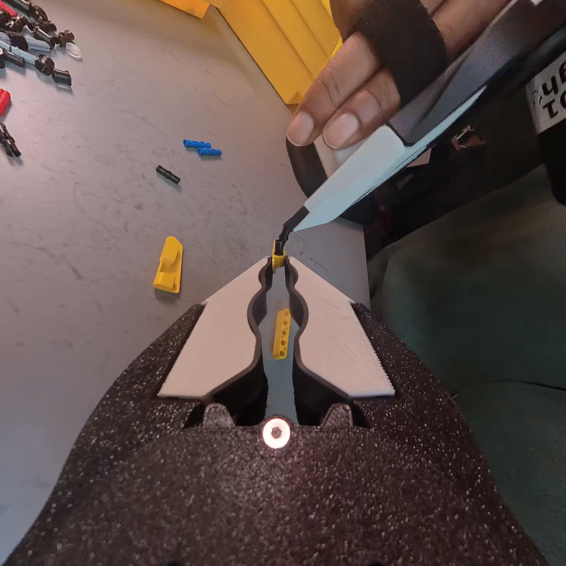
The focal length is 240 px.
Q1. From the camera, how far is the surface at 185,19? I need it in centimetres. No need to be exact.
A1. 26 centimetres.

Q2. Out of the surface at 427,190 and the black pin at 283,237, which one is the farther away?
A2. The surface at 427,190.

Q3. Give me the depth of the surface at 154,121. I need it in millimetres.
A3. 185 millimetres.

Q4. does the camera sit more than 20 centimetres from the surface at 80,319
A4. No.

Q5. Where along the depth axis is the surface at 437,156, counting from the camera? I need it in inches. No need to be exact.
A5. 16 inches.

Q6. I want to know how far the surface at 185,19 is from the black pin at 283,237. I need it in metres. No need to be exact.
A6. 0.31 metres.

